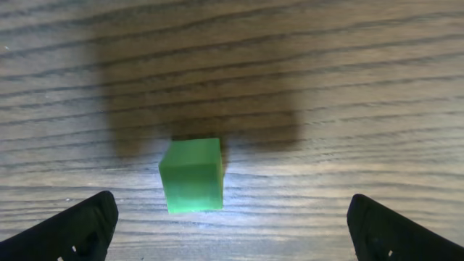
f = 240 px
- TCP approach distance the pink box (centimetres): Not in view.
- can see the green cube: True.
